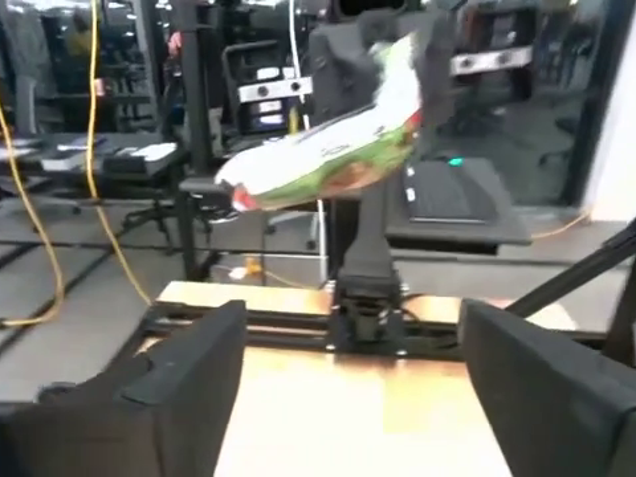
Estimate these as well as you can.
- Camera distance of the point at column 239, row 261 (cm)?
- 247.1 centimetres.
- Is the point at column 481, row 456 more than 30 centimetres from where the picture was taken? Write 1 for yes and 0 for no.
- 1
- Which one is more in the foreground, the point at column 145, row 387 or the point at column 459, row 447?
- The point at column 145, row 387.
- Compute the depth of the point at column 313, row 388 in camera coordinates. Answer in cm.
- 60.4 centimetres.
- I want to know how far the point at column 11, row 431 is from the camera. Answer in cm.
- 3.5 centimetres.
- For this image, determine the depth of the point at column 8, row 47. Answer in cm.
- 330.9 centimetres.
